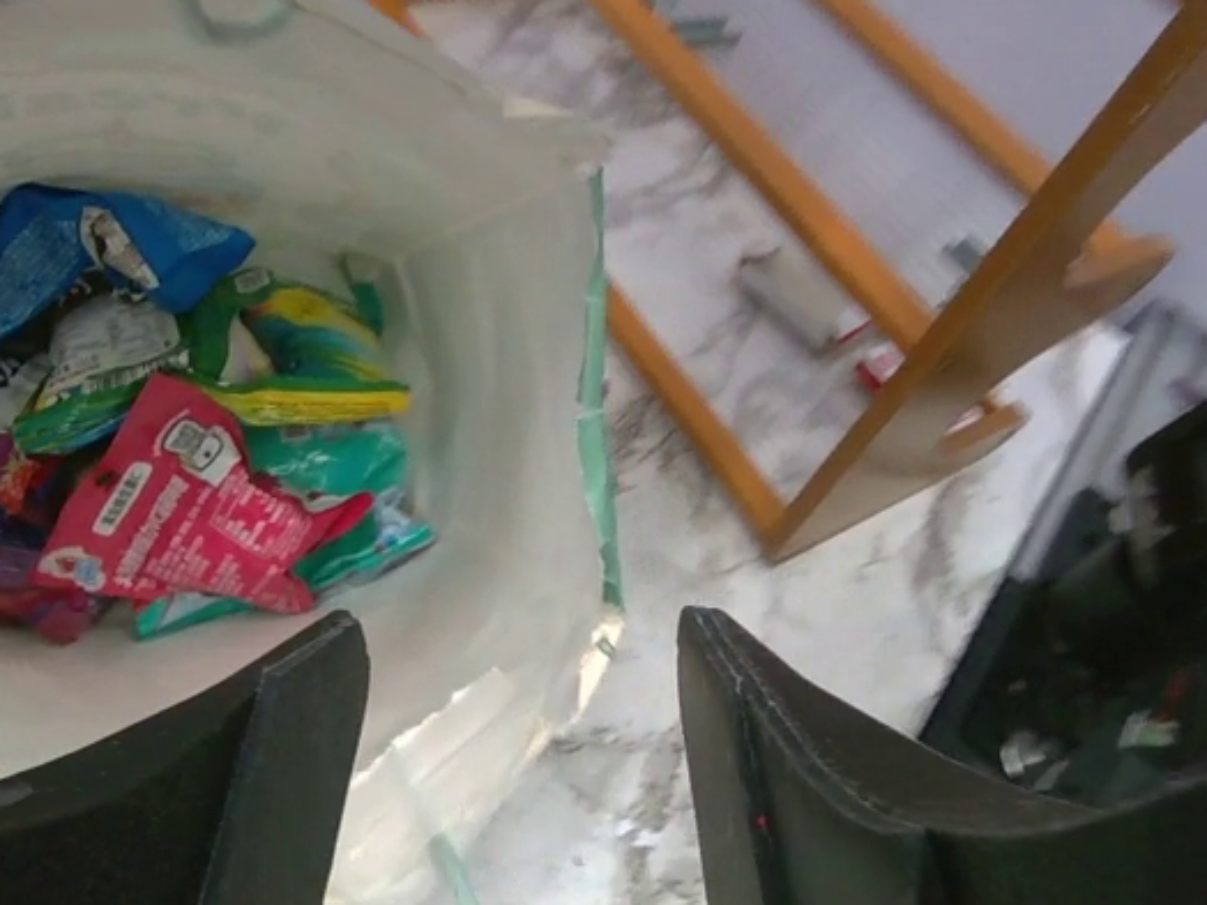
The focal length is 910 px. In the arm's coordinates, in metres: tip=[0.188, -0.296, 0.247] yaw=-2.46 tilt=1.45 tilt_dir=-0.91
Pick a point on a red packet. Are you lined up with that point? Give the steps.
Red packet: at (164, 505)
Where the gripper would land if it went straight down: (427, 897)
Offset right in the picture ≈ -0.107 m
Offset up in the picture ≈ 0.113 m
Picture right, in the arm's axes = (cos(yaw), sin(yaw)) = (cos(-2.46), sin(-2.46)) = (-0.777, -0.630)
Picture up, in the arm's axes = (-sin(yaw), cos(yaw)) = (0.630, -0.777)
Move = offset right × picture right + offset up × picture up = -0.107 × (-0.777, -0.630) + 0.113 × (0.630, -0.777) = (0.154, -0.020) m
New position = tip + move = (0.188, -0.296) + (0.154, -0.020) = (0.342, -0.316) m
Distance to move = √(0.154² + (-0.020)²) = 0.155 m
Lined up (within 0.02 m)? 0.155 ≥ 0.02, so no
